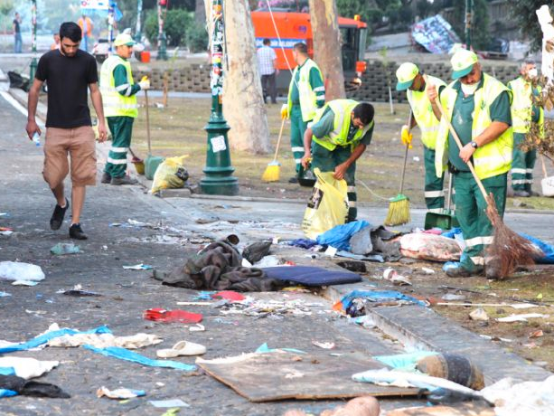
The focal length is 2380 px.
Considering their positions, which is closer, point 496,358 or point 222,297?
point 496,358

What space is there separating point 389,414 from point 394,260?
9.42 meters

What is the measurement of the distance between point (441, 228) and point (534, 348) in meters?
9.38

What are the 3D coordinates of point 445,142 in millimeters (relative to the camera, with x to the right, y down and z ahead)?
(1364, -532, 19346)

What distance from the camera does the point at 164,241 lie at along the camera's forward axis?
21.7 metres

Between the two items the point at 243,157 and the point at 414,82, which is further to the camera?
the point at 243,157

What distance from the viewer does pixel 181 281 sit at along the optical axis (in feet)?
56.2

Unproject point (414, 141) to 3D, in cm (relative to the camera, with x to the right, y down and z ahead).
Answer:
(290, -140, 5041)

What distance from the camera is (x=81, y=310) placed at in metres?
15.1

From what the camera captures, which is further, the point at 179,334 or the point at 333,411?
the point at 179,334

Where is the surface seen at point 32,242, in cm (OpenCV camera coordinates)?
(-213, 30, 2081)

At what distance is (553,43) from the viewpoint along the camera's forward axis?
55.4 feet

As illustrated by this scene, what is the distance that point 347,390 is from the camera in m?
11.3

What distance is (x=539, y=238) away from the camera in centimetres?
2318

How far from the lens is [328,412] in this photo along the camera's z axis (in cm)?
1041

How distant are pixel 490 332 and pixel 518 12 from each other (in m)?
48.3

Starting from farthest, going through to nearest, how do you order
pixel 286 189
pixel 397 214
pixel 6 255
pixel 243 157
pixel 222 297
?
pixel 243 157, pixel 286 189, pixel 397 214, pixel 6 255, pixel 222 297

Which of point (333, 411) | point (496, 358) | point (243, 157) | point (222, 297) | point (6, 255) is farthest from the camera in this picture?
point (243, 157)

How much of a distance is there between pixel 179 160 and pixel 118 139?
114cm

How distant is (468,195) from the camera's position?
18.6 m

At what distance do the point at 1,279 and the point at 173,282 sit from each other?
4.10 ft

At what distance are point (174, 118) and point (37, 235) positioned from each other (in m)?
34.7

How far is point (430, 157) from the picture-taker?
80.0 feet
